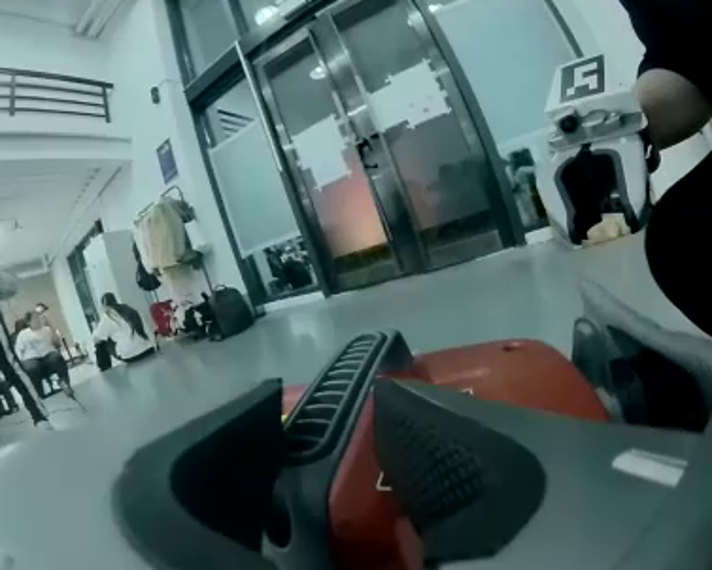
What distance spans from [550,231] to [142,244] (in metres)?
3.518

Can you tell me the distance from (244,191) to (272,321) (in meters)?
1.359

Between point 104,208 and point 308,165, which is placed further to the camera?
point 104,208

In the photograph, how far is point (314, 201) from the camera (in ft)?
7.857

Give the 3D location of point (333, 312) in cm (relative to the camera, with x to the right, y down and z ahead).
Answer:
(-16.2, 20.1, 206.8)

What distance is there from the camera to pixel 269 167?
246.6 cm

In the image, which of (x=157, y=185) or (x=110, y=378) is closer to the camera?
(x=110, y=378)

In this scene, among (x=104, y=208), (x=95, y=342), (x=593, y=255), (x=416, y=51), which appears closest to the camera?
(x=593, y=255)

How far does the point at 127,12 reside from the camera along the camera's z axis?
2.055m

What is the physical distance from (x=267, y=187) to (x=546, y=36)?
2672mm

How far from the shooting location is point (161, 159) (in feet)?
8.226

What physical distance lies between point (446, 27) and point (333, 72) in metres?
0.973

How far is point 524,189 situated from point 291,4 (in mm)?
2490

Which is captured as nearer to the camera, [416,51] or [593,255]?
[593,255]

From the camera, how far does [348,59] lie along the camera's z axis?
1869 mm

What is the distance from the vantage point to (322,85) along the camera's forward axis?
2.025 m

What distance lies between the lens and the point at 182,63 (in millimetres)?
2371

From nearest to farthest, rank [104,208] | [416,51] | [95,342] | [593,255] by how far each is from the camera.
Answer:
[593,255] → [416,51] → [95,342] → [104,208]

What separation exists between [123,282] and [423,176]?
3478 mm

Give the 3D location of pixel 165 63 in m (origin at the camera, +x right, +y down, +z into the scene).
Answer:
(-2.122, -2.437, 2.185)

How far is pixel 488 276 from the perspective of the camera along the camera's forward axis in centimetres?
161.0

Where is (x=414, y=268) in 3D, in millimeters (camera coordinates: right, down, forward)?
(472, -125, 2281)

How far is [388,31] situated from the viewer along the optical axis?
5.572 feet
